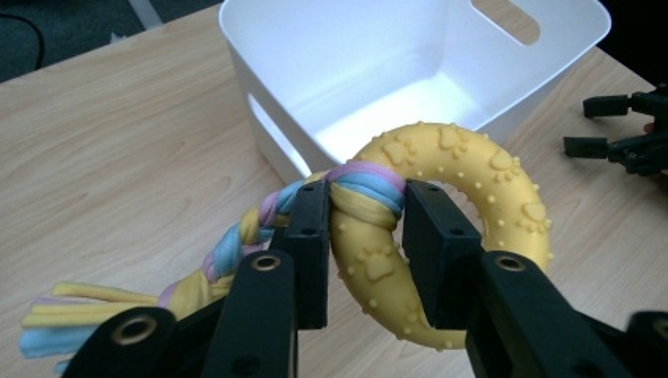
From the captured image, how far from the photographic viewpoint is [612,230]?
0.347 m

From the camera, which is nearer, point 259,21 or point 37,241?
point 259,21

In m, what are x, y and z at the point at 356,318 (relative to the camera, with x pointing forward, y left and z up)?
(0.288, -0.019, -0.109)

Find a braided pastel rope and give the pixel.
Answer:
[229, 249]

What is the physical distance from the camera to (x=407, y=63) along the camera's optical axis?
415 millimetres

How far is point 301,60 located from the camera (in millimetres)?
328

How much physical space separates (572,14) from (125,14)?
5.091ft

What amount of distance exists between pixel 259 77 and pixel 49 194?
0.257m

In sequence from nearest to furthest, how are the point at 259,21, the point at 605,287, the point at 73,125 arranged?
the point at 259,21
the point at 605,287
the point at 73,125

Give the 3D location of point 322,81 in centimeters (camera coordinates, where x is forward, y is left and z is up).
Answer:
(37.0, 1.3, 11.7)

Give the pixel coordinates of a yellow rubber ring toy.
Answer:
(473, 169)

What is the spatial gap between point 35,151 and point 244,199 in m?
0.214

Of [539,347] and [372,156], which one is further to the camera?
[372,156]

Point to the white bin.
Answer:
(260,60)

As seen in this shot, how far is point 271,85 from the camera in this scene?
1.059 ft

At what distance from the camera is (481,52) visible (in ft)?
1.195

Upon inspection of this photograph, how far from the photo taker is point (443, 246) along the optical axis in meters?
0.073

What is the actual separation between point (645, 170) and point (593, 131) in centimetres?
10.1

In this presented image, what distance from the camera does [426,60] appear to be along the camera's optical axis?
0.416m

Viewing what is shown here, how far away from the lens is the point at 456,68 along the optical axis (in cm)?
39.9
